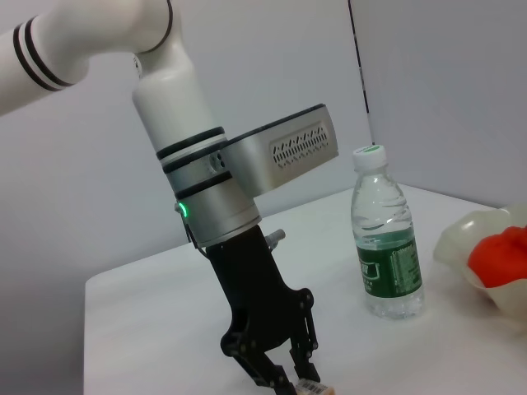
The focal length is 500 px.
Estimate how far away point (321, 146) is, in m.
0.383
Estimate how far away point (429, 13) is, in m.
0.742
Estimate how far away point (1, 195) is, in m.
0.802
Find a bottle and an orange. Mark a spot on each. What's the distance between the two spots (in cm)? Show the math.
Bottle: pixel (387, 247), depth ~ 49.3 cm
Orange: pixel (497, 252), depth ~ 49.5 cm
Offset in the image plane ~ 10.8 cm
Depth offset = 49.5 - 49.3 = 0.2 cm
Total distance = sqrt(offset in the image plane**2 + depth offset**2) = sqrt(10.8**2 + 0.2**2) = 10.8 cm
